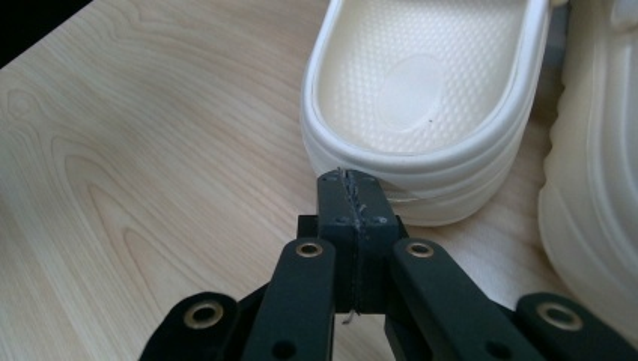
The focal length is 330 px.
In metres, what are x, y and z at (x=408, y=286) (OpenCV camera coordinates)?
(0.018, 0.021, 0.064)

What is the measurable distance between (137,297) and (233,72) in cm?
15.0

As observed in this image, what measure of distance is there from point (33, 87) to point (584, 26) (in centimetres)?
38.2

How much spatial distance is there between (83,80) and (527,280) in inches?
12.90

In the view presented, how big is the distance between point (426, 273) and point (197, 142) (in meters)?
0.172

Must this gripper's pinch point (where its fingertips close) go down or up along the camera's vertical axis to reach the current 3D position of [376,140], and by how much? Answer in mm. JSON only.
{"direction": "up", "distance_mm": 22}

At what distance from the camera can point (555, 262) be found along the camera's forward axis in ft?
0.415

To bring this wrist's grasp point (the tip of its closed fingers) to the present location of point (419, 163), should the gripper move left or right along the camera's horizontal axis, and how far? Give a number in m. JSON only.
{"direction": "right", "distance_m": 0.020}

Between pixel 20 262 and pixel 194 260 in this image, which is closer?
pixel 194 260

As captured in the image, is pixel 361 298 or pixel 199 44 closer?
pixel 361 298

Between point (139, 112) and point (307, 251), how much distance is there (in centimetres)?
20.7

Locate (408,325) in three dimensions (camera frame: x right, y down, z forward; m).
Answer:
(0.019, 0.031, 0.069)

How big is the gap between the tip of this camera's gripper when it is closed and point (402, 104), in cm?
5.0

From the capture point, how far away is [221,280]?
0.505 feet

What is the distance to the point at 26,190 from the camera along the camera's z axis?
217 millimetres

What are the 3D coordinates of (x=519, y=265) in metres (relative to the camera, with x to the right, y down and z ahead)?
(0.079, 0.034, 0.128)

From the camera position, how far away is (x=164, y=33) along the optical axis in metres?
0.269

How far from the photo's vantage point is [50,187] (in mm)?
212

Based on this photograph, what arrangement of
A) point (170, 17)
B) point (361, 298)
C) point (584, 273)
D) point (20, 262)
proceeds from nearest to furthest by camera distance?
point (361, 298)
point (584, 273)
point (20, 262)
point (170, 17)

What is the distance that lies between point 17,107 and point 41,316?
7.67 inches

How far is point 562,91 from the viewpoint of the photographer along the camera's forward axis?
0.160 metres

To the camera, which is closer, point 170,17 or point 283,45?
point 283,45

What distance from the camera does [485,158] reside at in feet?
0.308

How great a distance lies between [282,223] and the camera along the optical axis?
6.33 inches

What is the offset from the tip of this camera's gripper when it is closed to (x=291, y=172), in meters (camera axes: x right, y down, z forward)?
(-0.023, -0.011, 0.062)

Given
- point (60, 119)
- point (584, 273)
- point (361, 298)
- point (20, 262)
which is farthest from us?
point (60, 119)

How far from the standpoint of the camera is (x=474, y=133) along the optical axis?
3.62 inches
